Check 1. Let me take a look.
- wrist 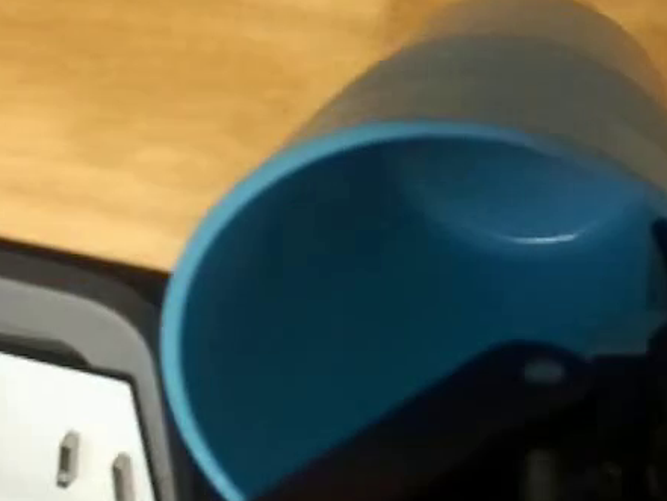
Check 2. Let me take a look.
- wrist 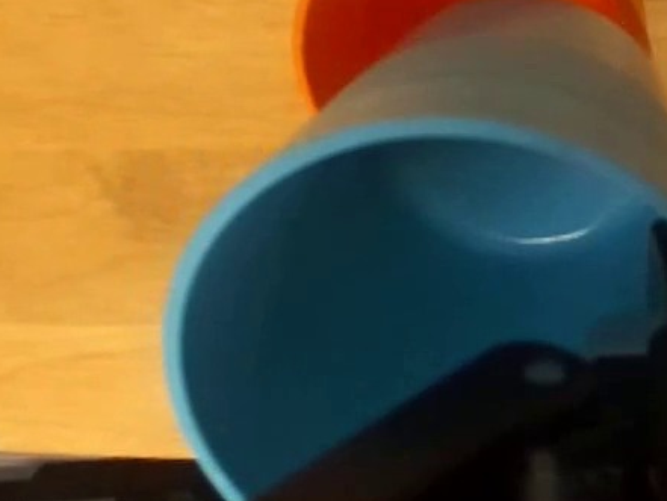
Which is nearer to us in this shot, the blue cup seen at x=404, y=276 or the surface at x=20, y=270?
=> The blue cup seen at x=404, y=276.
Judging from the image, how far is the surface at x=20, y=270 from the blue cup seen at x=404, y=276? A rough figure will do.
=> About 26 cm.
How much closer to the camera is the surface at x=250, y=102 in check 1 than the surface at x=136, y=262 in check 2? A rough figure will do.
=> 8 cm.
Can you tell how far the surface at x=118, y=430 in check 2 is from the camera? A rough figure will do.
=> About 47 cm.
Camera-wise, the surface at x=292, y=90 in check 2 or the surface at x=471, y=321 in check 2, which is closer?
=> The surface at x=471, y=321 in check 2.
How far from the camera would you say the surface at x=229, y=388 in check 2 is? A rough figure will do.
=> About 16 cm.
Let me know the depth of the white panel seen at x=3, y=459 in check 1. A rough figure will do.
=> About 97 cm.
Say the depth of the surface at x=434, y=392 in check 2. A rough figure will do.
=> About 12 cm.
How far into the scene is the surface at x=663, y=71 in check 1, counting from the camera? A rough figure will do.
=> About 29 cm.
